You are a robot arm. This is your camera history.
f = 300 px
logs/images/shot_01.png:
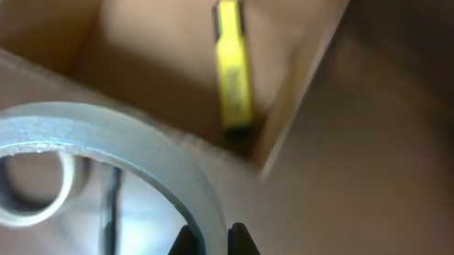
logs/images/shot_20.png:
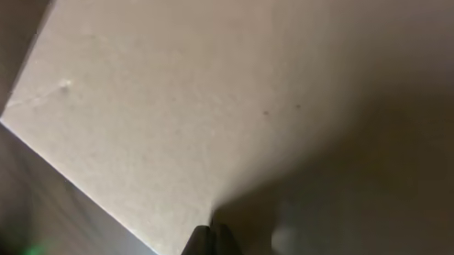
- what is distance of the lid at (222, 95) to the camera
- 0.090 meters
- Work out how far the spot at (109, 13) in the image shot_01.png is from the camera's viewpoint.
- 0.269 meters
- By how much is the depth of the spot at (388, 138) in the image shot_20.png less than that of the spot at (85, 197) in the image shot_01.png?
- 0.184 meters
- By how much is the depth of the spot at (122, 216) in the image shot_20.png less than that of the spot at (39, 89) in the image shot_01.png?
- 0.162 meters
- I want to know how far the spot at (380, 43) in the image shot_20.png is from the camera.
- 0.077 meters
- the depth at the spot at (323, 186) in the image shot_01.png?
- 0.266 meters
